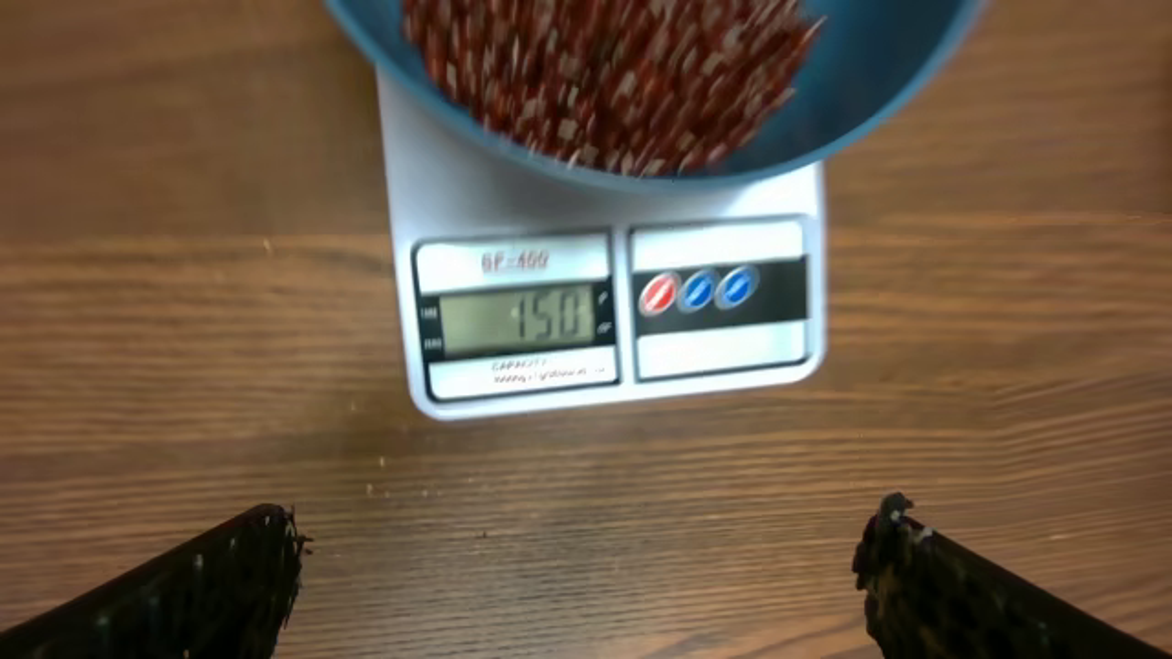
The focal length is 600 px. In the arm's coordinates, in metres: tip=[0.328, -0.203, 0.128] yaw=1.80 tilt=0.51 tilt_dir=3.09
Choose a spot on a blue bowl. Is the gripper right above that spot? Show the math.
Blue bowl: at (885, 44)
Going straight down, the gripper lands at: (532, 429)
Gap right in the picture ≈ 0.086 m
Gap up in the picture ≈ 0.111 m
Picture right, in the arm's axes = (cos(yaw), sin(yaw)) = (cos(1.80), sin(1.80)) = (-0.227, 0.974)
Picture up, in the arm's axes = (-sin(yaw), cos(yaw)) = (-0.974, -0.227)
Move = gap right · picture right + gap up · picture up = 0.086 · (-0.227, 0.974) + 0.111 · (-0.974, -0.227) = (-0.128, 0.059) m
New position = tip + move = (0.328, -0.203) + (-0.128, 0.059) = (0.200, -0.144) m
Length of the move = √((-0.128)² + 0.059²) = 0.141 m
Lined up (within 0.02 m)? 0.141 ≥ 0.02, so no
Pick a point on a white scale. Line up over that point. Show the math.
White scale: at (592, 295)
Going straight down, the gripper lands at: (532, 429)
Gap right in the picture ≈ 0.019 m
Gap up in the picture ≈ 0.050 m
Picture right, in the arm's axes = (cos(yaw), sin(yaw)) = (cos(1.80), sin(1.80)) = (-0.227, 0.974)
Picture up, in the arm's axes = (-sin(yaw), cos(yaw)) = (-0.974, -0.227)
Move = gap right · picture right + gap up · picture up = 0.019 · (-0.227, 0.974) + 0.050 · (-0.974, -0.227) = (-0.053, 0.007) m
New position = tip + move = (0.328, -0.203) + (-0.053, 0.007) = (0.275, -0.196) m
Length of the move = √((-0.053)² + 0.007²) = 0.053 m
Lined up already (within 0.02 m)? 0.053 ≥ 0.02, so no
